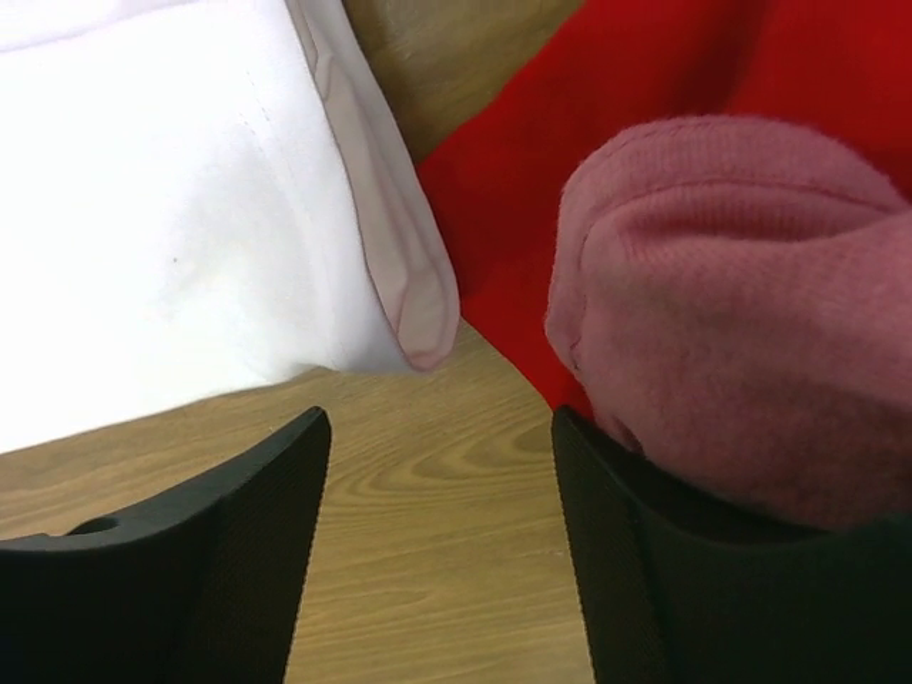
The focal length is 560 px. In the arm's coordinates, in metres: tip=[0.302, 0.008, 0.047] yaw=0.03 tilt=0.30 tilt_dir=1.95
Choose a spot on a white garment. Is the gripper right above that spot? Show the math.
White garment: at (217, 221)
Spot straight below the gripper: (452, 344)
Offset right in the picture ≈ -0.066 m
Offset up in the picture ≈ 0.041 m
Picture right, in the arm's axes = (cos(yaw), sin(yaw)) = (cos(0.03), sin(0.03)) = (1.000, 0.030)
Picture up, in the arm's axes = (-sin(yaw), cos(yaw)) = (-0.030, 1.000)
Move = offset right × picture right + offset up × picture up = -0.066 × (1.000, 0.030) + 0.041 × (-0.030, 1.000) = (-0.067, 0.039) m
Target = tip + move = (0.302, 0.008) + (-0.067, 0.039) = (0.235, 0.047) m
Distance to move = √((-0.067)² + 0.039²) = 0.078 m
Lined up (within 0.02 m)? 0.078 ≥ 0.02, so no
